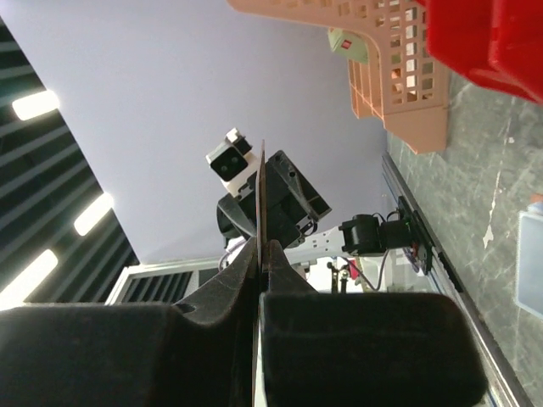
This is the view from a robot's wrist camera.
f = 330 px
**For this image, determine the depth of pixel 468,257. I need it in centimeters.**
47.0 cm

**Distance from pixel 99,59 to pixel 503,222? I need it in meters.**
0.917 m

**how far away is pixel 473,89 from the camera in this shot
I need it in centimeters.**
38.5 cm

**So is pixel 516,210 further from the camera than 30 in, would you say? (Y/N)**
N

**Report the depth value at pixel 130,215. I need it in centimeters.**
109.5 cm

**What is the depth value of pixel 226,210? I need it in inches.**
17.4 in

